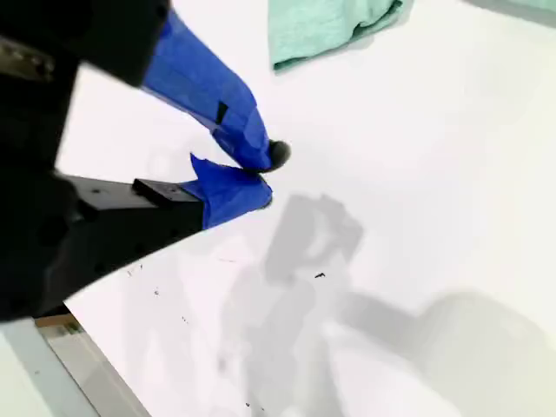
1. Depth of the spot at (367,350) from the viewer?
5.5 in
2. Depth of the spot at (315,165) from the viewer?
6.3 in
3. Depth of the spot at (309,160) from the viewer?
6.4 in
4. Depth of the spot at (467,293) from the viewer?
4.7 in
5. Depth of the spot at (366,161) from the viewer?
5.7 in
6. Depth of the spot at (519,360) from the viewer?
4.4 in
